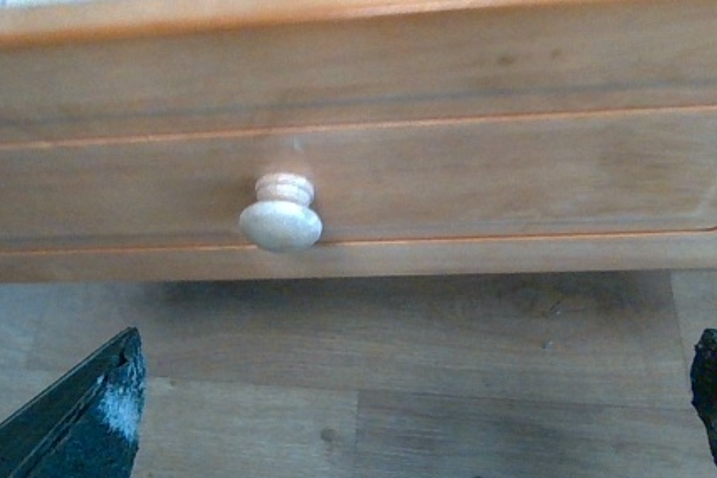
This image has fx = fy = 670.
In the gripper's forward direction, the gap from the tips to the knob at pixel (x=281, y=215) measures 90 millimetres.
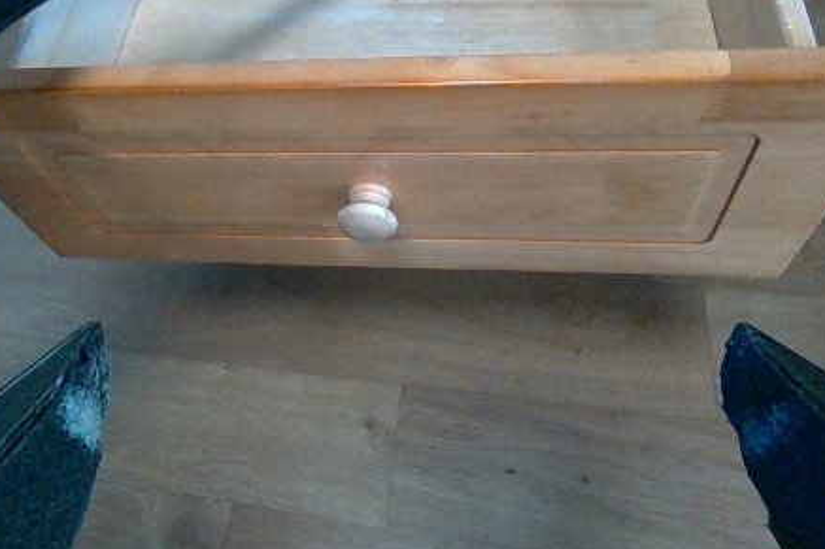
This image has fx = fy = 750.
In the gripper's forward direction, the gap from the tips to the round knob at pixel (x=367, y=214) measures 174 millimetres.
